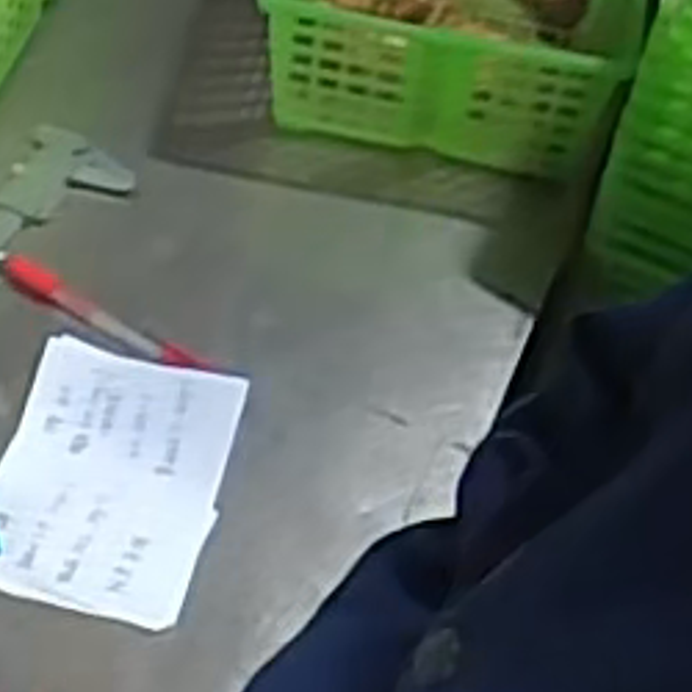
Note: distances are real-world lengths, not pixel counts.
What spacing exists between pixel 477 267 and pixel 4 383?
274 mm

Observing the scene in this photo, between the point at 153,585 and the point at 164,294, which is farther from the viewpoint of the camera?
the point at 164,294

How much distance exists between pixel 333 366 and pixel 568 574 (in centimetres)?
53.7

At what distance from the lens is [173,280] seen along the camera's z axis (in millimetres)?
854

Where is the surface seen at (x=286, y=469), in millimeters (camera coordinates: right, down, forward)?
(-30, 62, 797)

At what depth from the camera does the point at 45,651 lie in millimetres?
720

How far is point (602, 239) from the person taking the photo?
0.914m

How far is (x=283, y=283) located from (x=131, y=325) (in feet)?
0.303

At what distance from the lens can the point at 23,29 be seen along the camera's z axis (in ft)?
3.062

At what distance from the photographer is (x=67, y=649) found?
723 millimetres

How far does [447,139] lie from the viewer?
936 mm

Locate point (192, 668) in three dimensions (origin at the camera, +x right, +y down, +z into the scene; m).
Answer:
(-0.070, 0.147, 0.715)

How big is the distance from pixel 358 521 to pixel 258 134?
0.897 ft

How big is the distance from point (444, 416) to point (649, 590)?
0.545 meters

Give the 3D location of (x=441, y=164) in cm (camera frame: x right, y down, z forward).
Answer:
(5.5, -10.6, 93.9)

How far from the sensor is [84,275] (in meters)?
0.839

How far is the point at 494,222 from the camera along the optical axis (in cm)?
91.7

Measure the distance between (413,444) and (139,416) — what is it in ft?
0.463

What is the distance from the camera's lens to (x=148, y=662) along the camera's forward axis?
0.712 m
